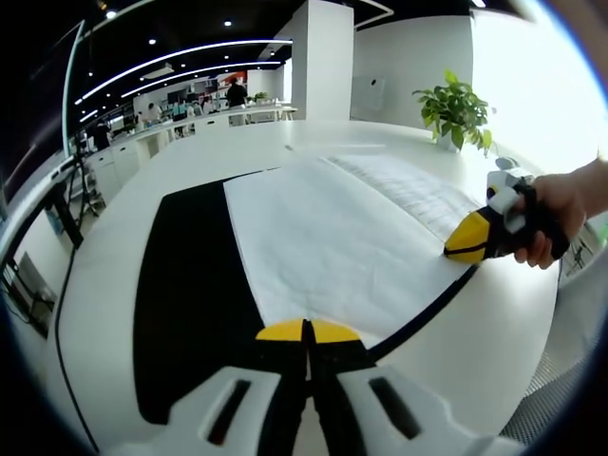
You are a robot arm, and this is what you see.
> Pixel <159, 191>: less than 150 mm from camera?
no
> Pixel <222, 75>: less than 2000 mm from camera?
no
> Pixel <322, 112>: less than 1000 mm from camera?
no
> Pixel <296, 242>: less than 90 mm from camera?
no
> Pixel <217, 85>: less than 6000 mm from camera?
yes
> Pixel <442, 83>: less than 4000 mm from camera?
yes
